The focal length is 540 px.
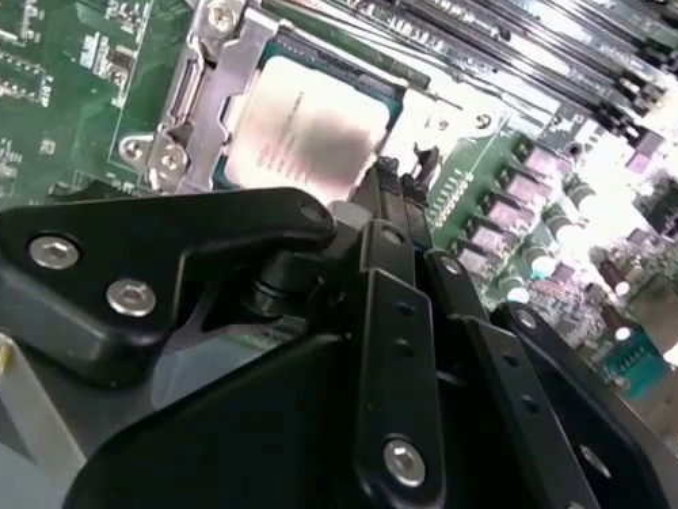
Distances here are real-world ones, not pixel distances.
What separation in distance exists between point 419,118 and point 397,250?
0.184 feet

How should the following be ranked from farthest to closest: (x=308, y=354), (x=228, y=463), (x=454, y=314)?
(x=454, y=314), (x=308, y=354), (x=228, y=463)

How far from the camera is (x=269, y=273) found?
0.11 m

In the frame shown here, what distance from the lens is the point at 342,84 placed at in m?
0.15

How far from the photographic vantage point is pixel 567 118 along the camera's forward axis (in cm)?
16.2

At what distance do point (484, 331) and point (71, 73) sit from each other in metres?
0.14

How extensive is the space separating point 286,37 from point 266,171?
0.04 metres

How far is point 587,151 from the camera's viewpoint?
0.17m

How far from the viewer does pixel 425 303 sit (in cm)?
9.7

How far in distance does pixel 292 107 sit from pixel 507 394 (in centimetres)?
10.3

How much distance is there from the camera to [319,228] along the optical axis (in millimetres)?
110

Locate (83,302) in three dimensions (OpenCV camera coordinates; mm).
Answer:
(-32, 6, 68)

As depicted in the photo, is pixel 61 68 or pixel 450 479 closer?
pixel 450 479

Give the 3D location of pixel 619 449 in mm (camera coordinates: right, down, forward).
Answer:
(48, 34, 93)

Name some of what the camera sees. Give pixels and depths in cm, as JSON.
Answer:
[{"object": "cpu", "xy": [308, 129], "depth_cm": 15.7}]

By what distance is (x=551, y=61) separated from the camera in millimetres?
151

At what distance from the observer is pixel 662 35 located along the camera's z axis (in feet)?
0.48

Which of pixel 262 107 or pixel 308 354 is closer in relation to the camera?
pixel 308 354
